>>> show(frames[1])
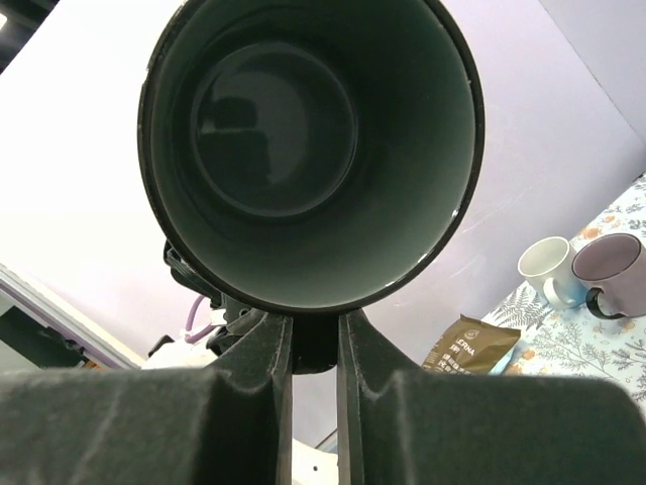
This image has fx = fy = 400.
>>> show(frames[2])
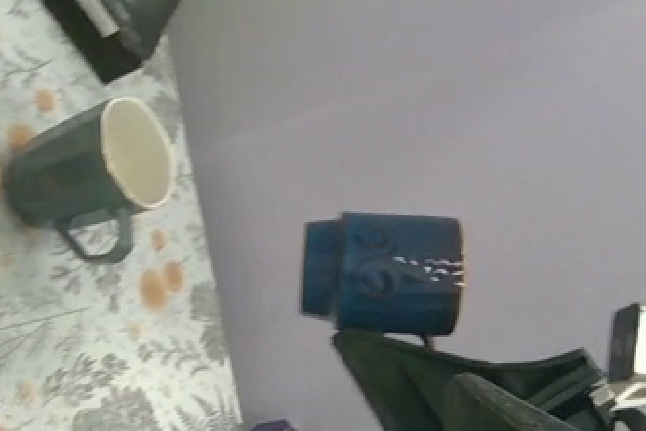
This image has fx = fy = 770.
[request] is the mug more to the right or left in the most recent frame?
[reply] left
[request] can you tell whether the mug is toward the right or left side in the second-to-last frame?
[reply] right
